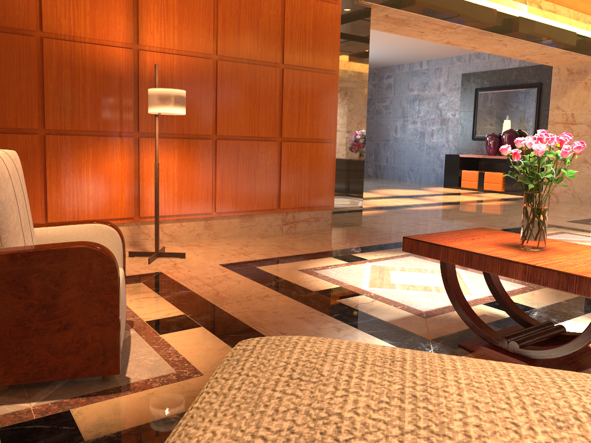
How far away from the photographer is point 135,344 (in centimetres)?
258

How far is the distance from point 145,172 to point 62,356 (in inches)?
117

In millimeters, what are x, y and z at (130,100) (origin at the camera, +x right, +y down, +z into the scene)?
(-1517, -925, 4707)

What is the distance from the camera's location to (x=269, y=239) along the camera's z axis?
17.9ft

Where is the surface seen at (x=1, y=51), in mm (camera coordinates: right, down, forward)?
(-2349, -1199, 4086)

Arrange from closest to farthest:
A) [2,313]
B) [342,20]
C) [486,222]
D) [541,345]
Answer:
[2,313]
[541,345]
[342,20]
[486,222]

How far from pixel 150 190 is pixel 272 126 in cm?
151

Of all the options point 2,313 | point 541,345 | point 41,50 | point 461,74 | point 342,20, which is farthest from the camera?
point 461,74

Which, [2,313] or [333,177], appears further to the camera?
[333,177]

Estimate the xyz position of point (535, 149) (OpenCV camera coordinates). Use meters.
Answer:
(1.09, -0.24, 2.32)

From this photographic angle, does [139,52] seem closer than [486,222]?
Yes

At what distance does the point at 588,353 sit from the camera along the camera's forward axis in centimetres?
258

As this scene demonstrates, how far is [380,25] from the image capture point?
7.30 meters

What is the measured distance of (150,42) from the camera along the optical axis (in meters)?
4.76

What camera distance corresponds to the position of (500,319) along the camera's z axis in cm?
310

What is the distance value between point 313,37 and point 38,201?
11.0 feet

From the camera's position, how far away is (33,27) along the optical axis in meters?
4.20

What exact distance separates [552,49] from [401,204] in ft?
12.0

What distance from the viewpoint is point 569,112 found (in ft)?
33.5

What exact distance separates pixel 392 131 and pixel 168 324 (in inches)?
536

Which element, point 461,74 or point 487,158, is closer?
point 487,158

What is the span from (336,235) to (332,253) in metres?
1.01

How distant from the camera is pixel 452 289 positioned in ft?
9.02
